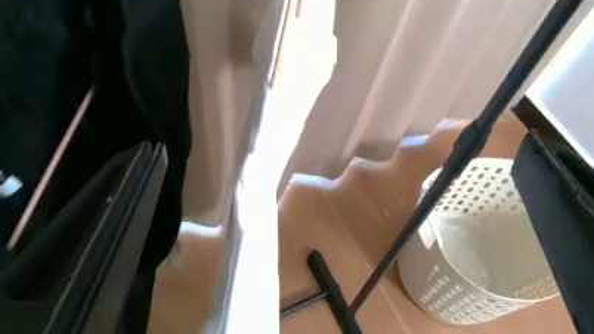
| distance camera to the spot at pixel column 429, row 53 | 40.4 inches |
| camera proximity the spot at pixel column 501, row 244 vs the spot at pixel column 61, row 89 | The spot at pixel column 61, row 89 |
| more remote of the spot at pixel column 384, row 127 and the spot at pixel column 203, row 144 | The spot at pixel column 384, row 127 |
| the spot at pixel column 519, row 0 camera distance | 40.1 inches |
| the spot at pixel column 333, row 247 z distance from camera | 51.4 inches |
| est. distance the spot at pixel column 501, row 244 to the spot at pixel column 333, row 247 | 17.2 inches |
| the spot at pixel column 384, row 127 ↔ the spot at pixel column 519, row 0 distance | 16.7 inches |
